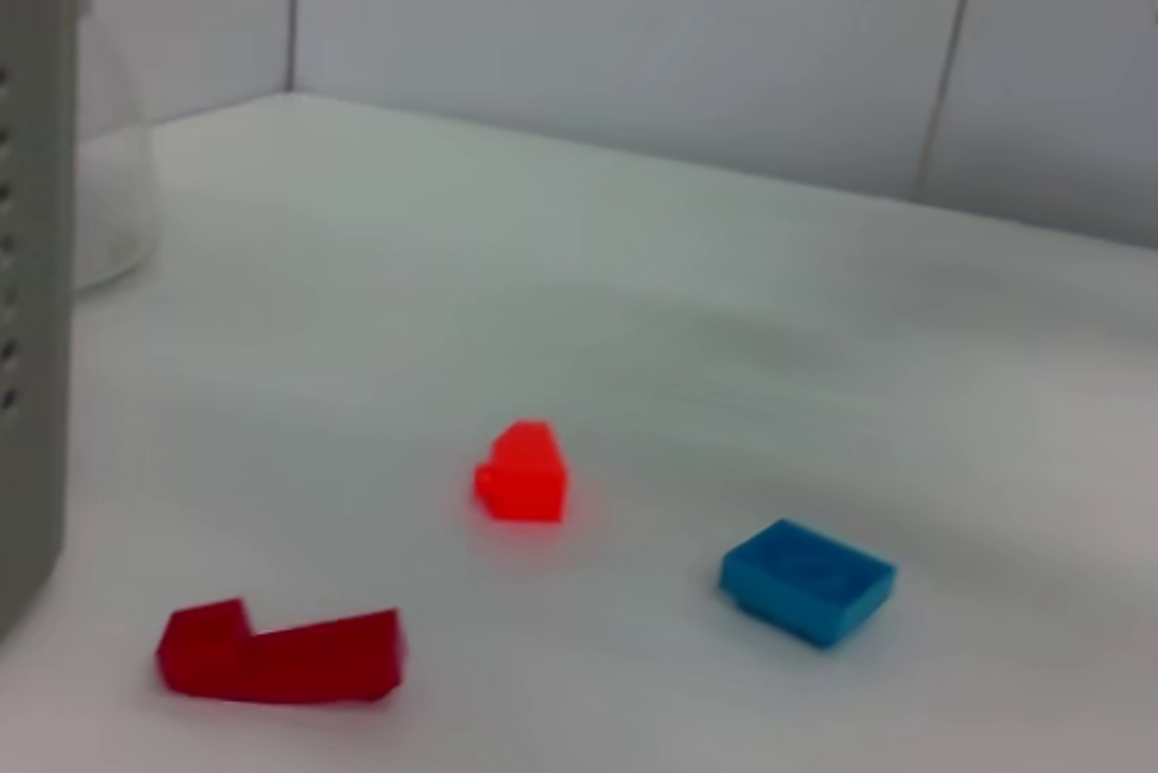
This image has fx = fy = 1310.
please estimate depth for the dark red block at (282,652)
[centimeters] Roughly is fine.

27 cm

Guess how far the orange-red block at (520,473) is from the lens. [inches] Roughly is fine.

14 in

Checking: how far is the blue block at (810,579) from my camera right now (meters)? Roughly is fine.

0.31 m

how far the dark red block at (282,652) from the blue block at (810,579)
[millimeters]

128 mm

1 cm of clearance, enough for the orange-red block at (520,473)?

No

